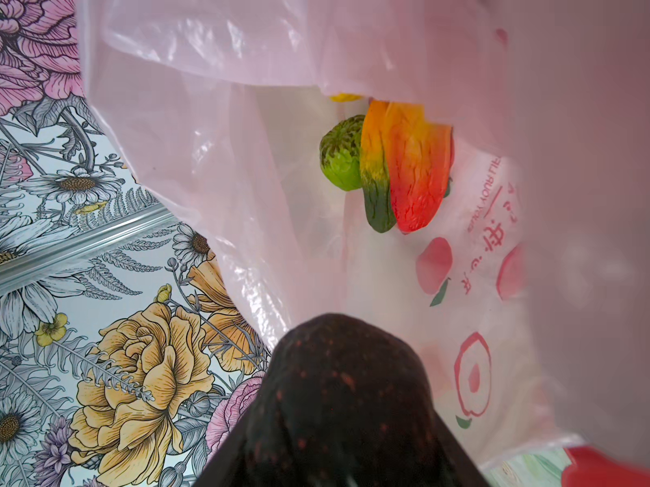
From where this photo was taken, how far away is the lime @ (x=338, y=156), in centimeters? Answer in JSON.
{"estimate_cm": 27.8}
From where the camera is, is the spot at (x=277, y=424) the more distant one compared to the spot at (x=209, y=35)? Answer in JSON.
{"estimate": false}
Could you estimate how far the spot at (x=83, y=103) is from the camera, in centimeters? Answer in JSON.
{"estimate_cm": 40.1}
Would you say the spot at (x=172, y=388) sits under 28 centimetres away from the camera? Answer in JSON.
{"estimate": false}
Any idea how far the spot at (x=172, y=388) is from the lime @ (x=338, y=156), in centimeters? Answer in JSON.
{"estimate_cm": 63.4}
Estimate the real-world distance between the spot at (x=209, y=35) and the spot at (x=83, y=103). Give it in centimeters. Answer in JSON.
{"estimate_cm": 44.2}
